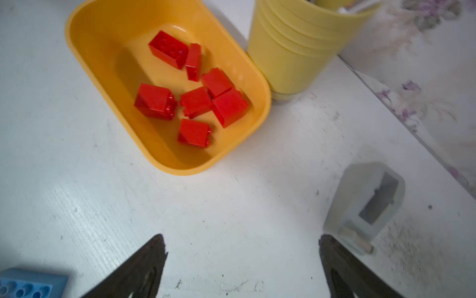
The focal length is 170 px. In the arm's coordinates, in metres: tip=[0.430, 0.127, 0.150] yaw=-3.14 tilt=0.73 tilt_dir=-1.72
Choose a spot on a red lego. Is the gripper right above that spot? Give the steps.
Red lego: at (169, 50)
Going straight down, the gripper lands at: (225, 214)
Offset right in the picture ≈ -0.089 m
Offset up in the picture ≈ 0.217 m
Picture right, in the arm's axes = (cos(yaw), sin(yaw)) = (cos(-3.14), sin(-3.14)) = (-1.000, -0.002)
Picture up, in the arm's axes = (-sin(yaw), cos(yaw)) = (0.002, -1.000)
Move = offset right × picture right + offset up × picture up = -0.089 × (-1.000, -0.002) + 0.217 × (0.002, -1.000) = (0.089, -0.217) m
New position = tip + move = (0.430, 0.127) + (0.089, -0.217) = (0.519, -0.090) m
Length of the move = √(0.089² + (-0.217)²) = 0.235 m
Lined up (within 0.02 m)? 0.235 ≥ 0.02, so no
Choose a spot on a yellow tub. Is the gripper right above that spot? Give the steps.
Yellow tub: at (111, 29)
Going straight down, the gripper lands at: (225, 214)
Offset right in the picture ≈ -0.164 m
Offset up in the picture ≈ 0.231 m
Picture right, in the arm's axes = (cos(yaw), sin(yaw)) = (cos(-3.14), sin(-3.14)) = (-1.000, -0.002)
Picture up, in the arm's axes = (-sin(yaw), cos(yaw)) = (0.002, -1.000)
Move = offset right × picture right + offset up × picture up = -0.164 × (-1.000, -0.002) + 0.231 × (0.002, -1.000) = (0.164, -0.231) m
New position = tip + move = (0.430, 0.127) + (0.164, -0.231) = (0.594, -0.104) m
Length of the move = √(0.164² + (-0.231)²) = 0.283 m
Lined up (within 0.02 m)? 0.283 ≥ 0.02, so no
